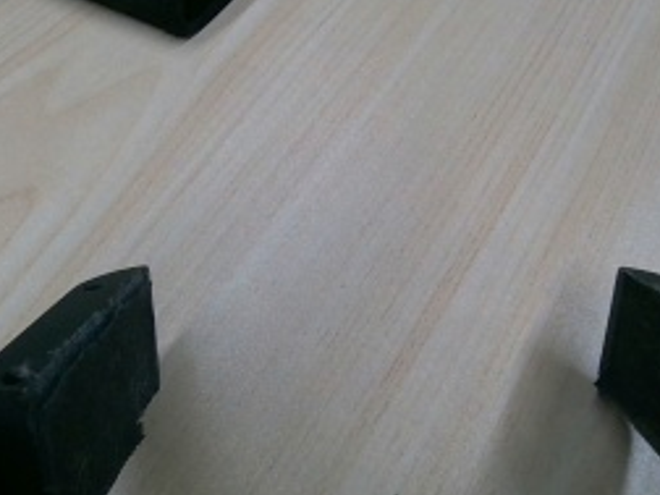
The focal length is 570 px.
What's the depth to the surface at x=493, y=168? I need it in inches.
5.0 in from the camera.
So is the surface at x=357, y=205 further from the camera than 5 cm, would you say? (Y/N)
Y
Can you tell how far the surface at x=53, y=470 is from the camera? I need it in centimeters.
It's about 6.1 cm away.
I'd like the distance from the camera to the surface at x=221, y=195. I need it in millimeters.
Depth: 124 mm.
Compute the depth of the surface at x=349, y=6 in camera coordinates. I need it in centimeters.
Looks like 15.4 cm.
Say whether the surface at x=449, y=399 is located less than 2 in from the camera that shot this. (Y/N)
N
